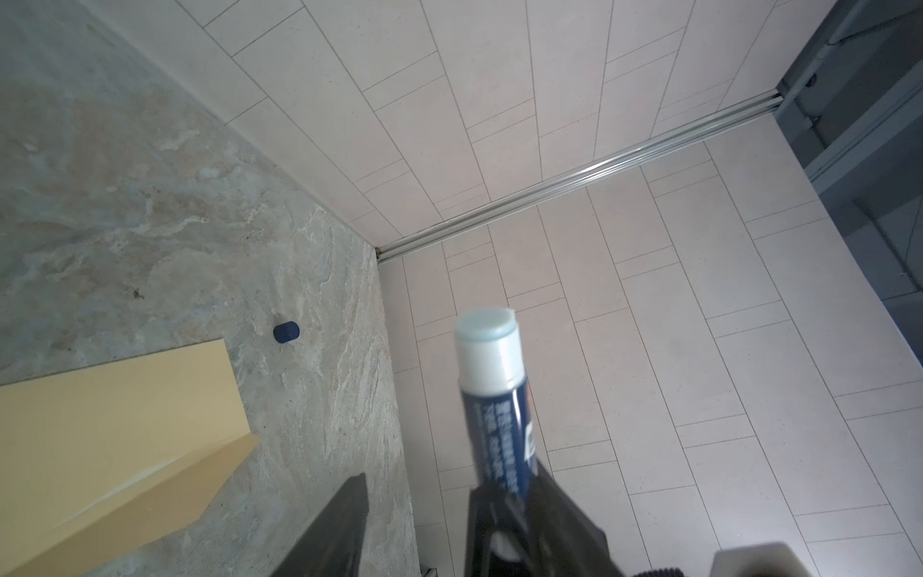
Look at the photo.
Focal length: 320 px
Which side of the envelope do I nudge, left or right, so it ends up closer to the middle of the image?
=> Left.
Which direction, right or left, do you sweep the envelope to get it farther from the gripper, as the camera sees it?
=> Left.
Considering only the cap @ <285, 331> and the envelope, is the envelope in the foreground or the background?
=> The foreground.
If the photo were rotated 90 degrees clockwise, which would be further right: the cap @ <285, 331> or the envelope?
=> The cap.
